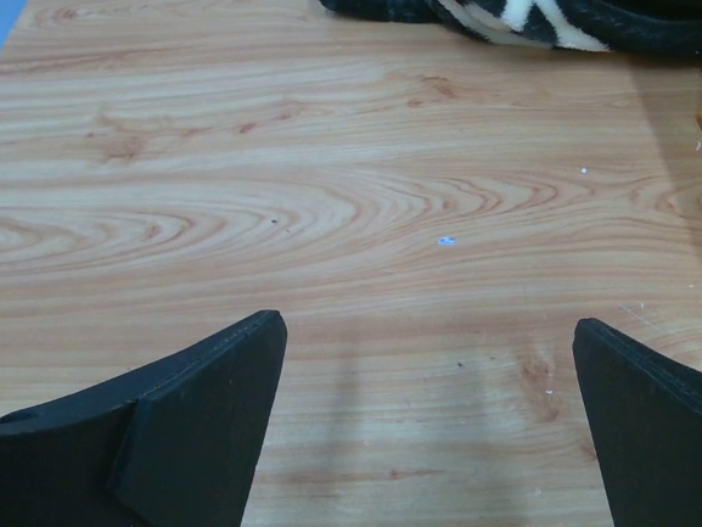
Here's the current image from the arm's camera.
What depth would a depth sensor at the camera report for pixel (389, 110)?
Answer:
29.5 cm or so.
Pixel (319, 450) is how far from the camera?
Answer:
Somewhere near 20.9 cm.
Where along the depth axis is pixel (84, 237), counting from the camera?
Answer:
It's about 28.2 cm away.
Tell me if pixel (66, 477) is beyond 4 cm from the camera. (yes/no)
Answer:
Yes
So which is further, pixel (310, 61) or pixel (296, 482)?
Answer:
That's pixel (310, 61).
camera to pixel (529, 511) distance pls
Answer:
Approximately 18.4 cm.
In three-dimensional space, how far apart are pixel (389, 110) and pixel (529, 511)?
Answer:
I'd say 21.3 cm.
